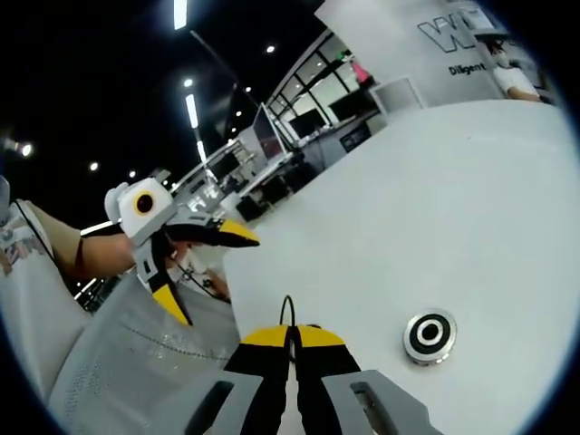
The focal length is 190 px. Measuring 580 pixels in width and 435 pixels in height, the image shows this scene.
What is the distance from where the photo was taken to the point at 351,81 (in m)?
2.526

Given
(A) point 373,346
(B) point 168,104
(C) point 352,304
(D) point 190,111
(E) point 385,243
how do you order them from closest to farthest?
1. (A) point 373,346
2. (C) point 352,304
3. (E) point 385,243
4. (B) point 168,104
5. (D) point 190,111

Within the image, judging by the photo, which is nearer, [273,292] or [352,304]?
[352,304]

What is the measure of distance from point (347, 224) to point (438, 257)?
0.169 m

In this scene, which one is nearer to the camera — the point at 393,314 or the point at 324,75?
the point at 393,314

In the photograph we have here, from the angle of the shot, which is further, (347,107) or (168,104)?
(347,107)

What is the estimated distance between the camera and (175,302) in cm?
14.3

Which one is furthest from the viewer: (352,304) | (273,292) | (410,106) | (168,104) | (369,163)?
(168,104)

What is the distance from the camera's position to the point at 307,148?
7.426 feet

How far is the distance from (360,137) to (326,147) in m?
0.420

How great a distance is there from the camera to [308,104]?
360.4 centimetres

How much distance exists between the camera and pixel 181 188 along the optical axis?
4241 mm

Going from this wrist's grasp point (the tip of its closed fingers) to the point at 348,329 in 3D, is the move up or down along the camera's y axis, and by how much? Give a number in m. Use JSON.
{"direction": "down", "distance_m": 0.032}

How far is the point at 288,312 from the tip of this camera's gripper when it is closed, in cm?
10.7

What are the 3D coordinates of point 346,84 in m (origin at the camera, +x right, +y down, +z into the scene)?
(0.990, -2.660, 2.648)

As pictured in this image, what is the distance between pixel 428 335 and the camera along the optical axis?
0.303ft

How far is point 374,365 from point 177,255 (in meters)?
0.282

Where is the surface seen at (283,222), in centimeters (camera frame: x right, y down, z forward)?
(-2.3, -2.1, 49.3)

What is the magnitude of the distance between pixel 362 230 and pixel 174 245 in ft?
0.901

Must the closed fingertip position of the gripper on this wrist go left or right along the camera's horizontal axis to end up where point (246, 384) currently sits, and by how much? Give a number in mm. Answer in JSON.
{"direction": "left", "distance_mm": 19}

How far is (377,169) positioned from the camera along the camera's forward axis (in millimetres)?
417

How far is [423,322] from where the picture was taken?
0.103 m

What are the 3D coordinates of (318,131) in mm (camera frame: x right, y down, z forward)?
(378, -1421, 2484)

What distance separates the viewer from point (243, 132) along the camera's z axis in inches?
175.82

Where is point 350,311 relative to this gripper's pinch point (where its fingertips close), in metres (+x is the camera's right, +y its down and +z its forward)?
(0.054, 0.019, 0.049)

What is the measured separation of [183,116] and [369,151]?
357.9cm

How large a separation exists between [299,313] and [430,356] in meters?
0.156
